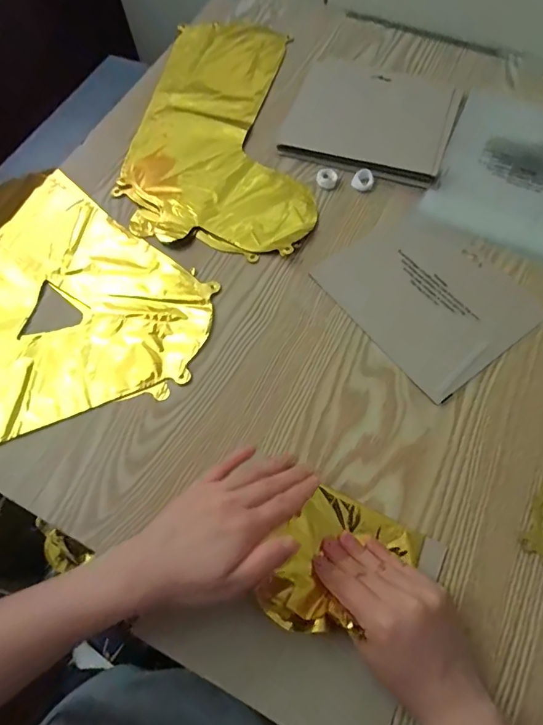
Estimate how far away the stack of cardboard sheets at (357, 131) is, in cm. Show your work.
Edge pixels: (294, 100), (449, 139)
Physical span ≈ 20.6 cm
Apparent span = √((449 − 294)² + (139 − 100)²) = 160 px
Focal length ≈ 440 px
Depth = focal length × physical span / apparent span = 440 × 20.6 / 160 = 56.6 cm
